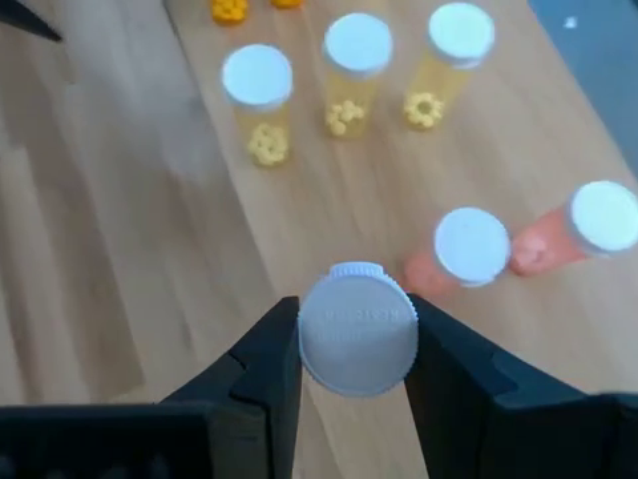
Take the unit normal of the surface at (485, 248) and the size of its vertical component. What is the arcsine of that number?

~88°

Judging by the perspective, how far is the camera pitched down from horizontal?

~76°

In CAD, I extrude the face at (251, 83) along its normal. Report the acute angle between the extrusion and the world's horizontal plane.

~85°

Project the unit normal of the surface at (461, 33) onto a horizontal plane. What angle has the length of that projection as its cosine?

~85°

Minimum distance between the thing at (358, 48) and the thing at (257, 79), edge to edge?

~1.4 centimetres

